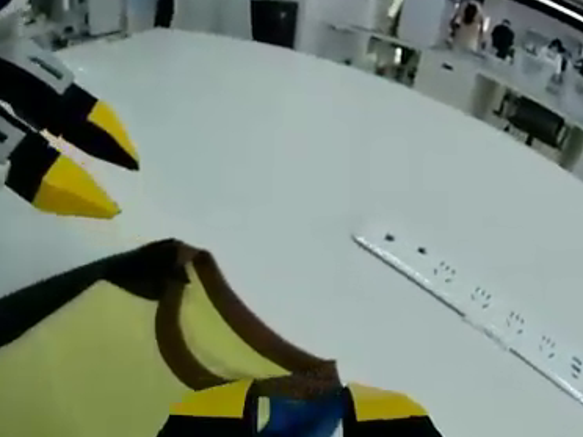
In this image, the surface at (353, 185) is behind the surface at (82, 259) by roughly 12.9 centimetres.
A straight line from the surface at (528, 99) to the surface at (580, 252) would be 273.7 centimetres long.
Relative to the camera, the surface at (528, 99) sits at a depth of 221.8 centimetres.
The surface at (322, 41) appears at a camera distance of 249.8 centimetres.
